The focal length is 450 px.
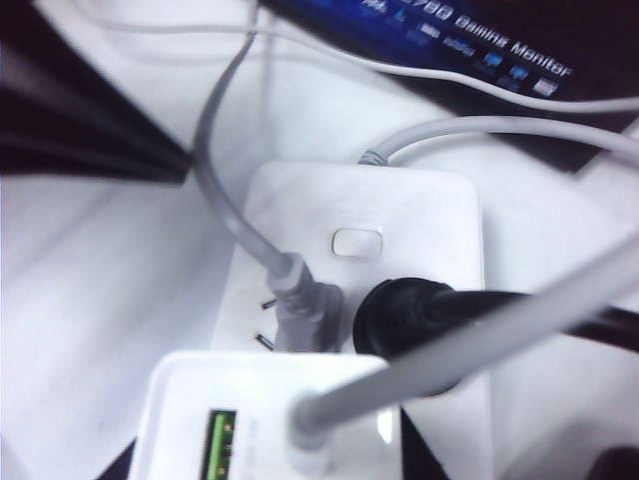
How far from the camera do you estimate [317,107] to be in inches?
9.48

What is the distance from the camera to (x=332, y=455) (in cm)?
8.5

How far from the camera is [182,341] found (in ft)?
0.622

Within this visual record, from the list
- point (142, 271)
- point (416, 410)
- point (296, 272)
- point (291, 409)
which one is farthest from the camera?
point (142, 271)

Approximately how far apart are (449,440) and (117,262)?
0.522 feet

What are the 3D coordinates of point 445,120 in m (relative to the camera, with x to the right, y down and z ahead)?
(0.056, -0.055, 0.211)

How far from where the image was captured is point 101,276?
0.207 meters

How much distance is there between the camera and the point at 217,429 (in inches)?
3.39

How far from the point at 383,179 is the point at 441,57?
9.8 centimetres

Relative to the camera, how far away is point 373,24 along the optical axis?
24.7 centimetres

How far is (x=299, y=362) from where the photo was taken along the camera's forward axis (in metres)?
0.091

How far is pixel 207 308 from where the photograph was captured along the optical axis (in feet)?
0.640

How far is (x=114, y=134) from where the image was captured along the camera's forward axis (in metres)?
0.118

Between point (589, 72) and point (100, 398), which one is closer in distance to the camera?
point (100, 398)

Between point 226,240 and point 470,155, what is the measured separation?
0.123 metres

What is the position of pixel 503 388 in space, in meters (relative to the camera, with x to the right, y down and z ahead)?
(0.067, 0.056, 0.171)

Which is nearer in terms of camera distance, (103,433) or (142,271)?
(103,433)

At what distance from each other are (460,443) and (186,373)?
0.303 feet

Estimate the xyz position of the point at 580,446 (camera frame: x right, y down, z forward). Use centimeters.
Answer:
(9.0, 7.3, 16.0)

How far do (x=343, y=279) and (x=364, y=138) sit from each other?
0.096 m

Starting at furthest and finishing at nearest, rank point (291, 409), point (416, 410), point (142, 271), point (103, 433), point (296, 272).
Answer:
point (142, 271) → point (103, 433) → point (416, 410) → point (296, 272) → point (291, 409)

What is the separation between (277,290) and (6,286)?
164mm

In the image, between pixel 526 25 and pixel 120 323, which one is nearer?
pixel 120 323
